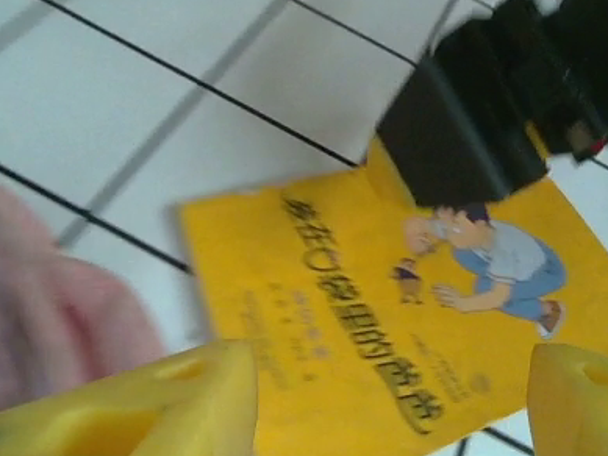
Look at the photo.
1. To move the fabric near [0, 324] to the centre of the picture, should it be slid left or right?
[1] right
[2] left
[1]
2. After a top-bottom mirror of this image, would the part of the fabric near [0, 324] sit in the left or right half?
[1] right
[2] left
[2]
